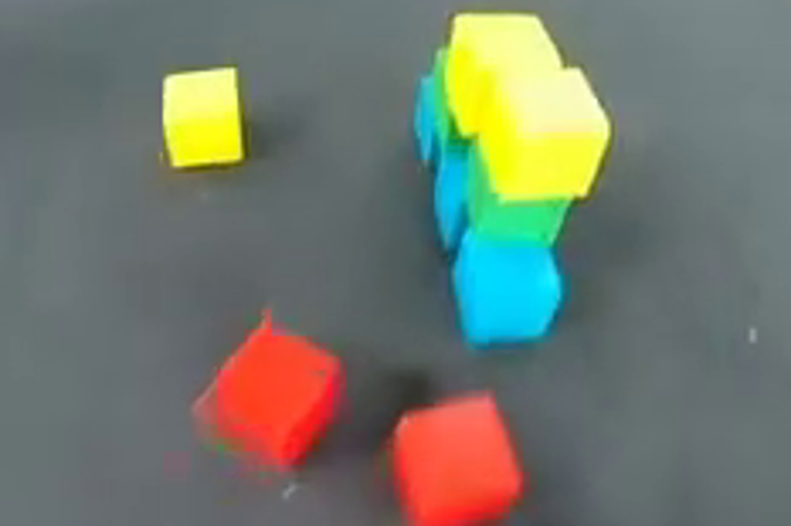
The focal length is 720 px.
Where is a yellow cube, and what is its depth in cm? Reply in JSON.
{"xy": [205, 130], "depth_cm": 28.6}
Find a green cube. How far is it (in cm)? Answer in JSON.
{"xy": [507, 222], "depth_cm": 23.2}
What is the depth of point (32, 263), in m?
0.266
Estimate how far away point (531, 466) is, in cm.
23.2
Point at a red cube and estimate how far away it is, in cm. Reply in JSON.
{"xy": [460, 476], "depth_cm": 19.8}
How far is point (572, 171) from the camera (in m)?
0.213
